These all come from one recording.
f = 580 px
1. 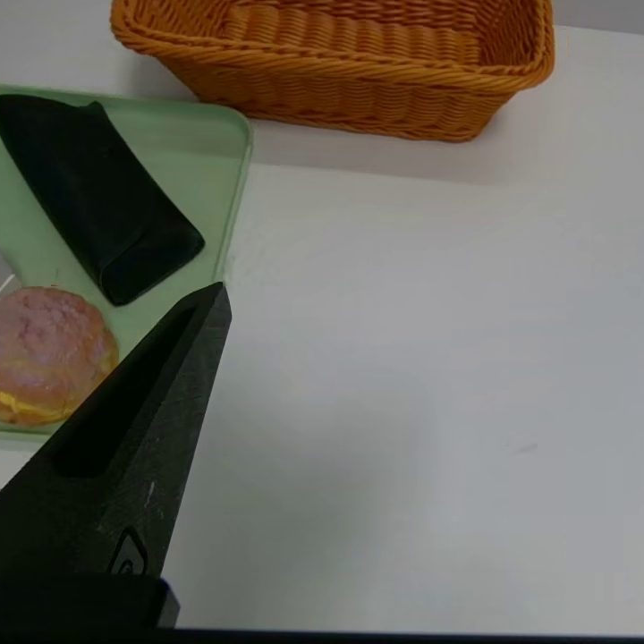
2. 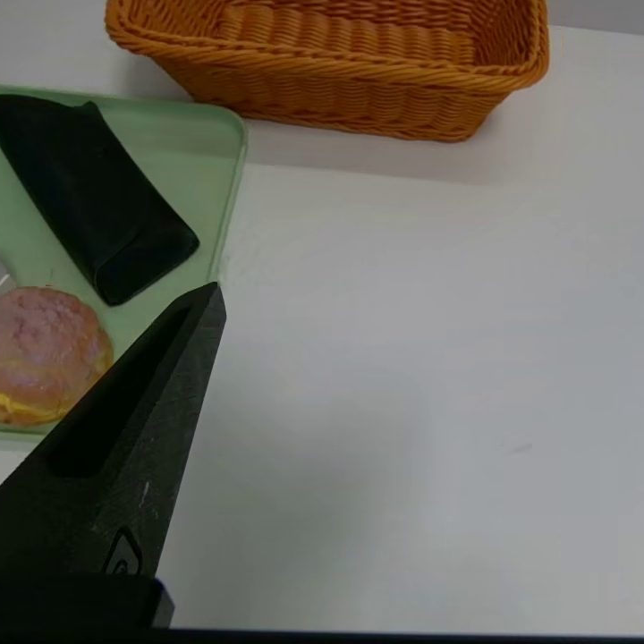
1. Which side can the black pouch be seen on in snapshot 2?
Left.
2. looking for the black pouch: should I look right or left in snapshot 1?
Left.
